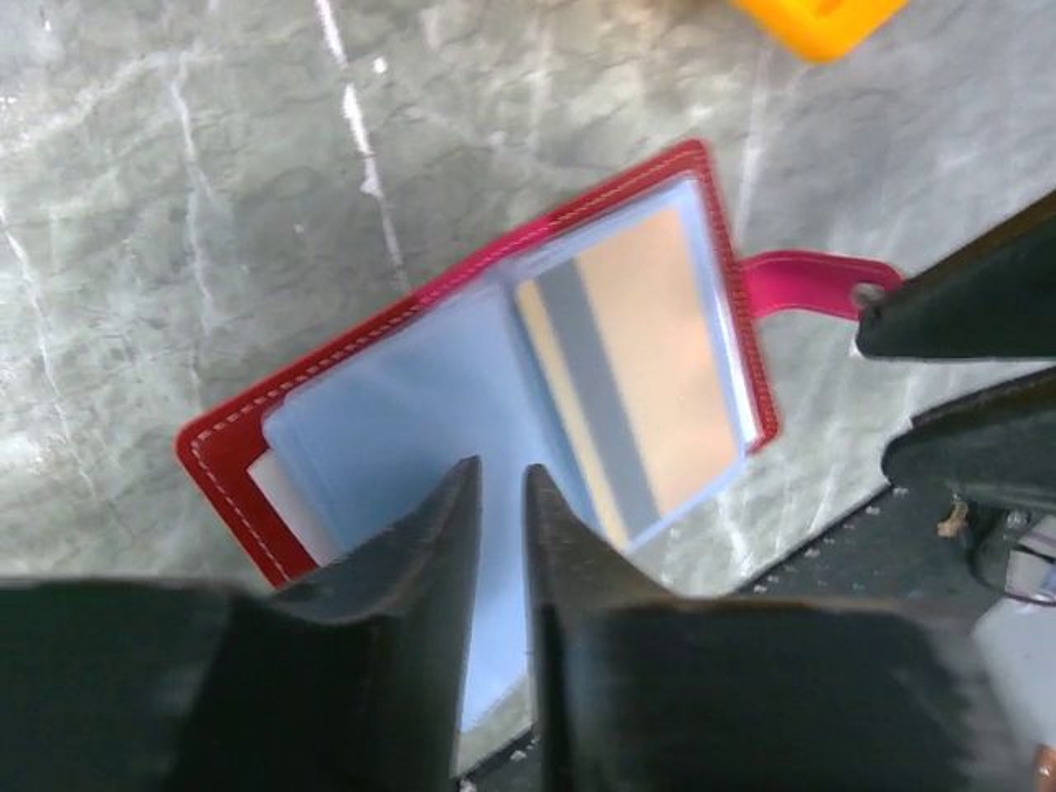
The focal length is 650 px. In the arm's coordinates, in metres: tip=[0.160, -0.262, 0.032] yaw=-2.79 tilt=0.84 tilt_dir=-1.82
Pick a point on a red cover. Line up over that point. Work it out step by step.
Red cover: at (218, 446)
Spot straight below the gripper: (485, 468)
Gap right in the image ≈ -0.056 m
Gap up in the image ≈ 0.009 m
Image right, in the arm's axes = (cos(yaw), sin(yaw)) = (cos(-2.79), sin(-2.79)) = (-0.939, -0.344)
Image up, in the arm's axes = (-sin(yaw), cos(yaw)) = (0.344, -0.939)
Move = gap right × image right + gap up × image up = -0.056 × (-0.939, -0.344) + 0.009 × (0.344, -0.939) = (0.056, 0.011) m
Goal = tip + move = (0.160, -0.262) + (0.056, 0.011) = (0.216, -0.251) m
Length of the move = √(0.056² + 0.011²) = 0.057 m
Lined up to begin with (within 0.02 m)? 0.057 ≥ 0.02, so no
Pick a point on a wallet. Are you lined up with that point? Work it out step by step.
Wallet: at (588, 350)
Spot straight below the gripper: (485, 468)
Gap right in the image ≈ 0.032 m
Gap up in the image ≈ 0.026 m
Image right, in the arm's axes = (cos(yaw), sin(yaw)) = (cos(-2.79), sin(-2.79)) = (-0.939, -0.344)
Image up, in the arm's axes = (-sin(yaw), cos(yaw)) = (0.344, -0.939)
Move = gap right × image right + gap up × image up = 0.032 × (-0.939, -0.344) + 0.026 × (0.344, -0.939) = (-0.021, -0.035) m
Goal = tip + move = (0.160, -0.262) + (-0.021, -0.035) = (0.139, -0.297) m
Length of the move = √((-0.021)² + (-0.035)²) = 0.041 m
Lined up (within 0.02 m)? 0.041 ≥ 0.02, so no
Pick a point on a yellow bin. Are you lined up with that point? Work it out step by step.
Yellow bin: at (819, 28)
Spot straight below the gripper: (485, 468)
Gap right in the image ≈ 0.080 m
Gap up in the image ≈ 0.105 m
Image right, in the arm's axes = (cos(yaw), sin(yaw)) = (cos(-2.79), sin(-2.79)) = (-0.939, -0.344)
Image up, in the arm's axes = (-sin(yaw), cos(yaw)) = (0.344, -0.939)
Move = gap right × image right + gap up × image up = 0.080 × (-0.939, -0.344) + 0.105 × (0.344, -0.939) = (-0.039, -0.126) m
Goal = tip + move = (0.160, -0.262) + (-0.039, -0.126) = (0.121, -0.388) m
Length of the move = √((-0.039)² + (-0.126)²) = 0.132 m
Lined up (within 0.02 m)? 0.132 ≥ 0.02, so no
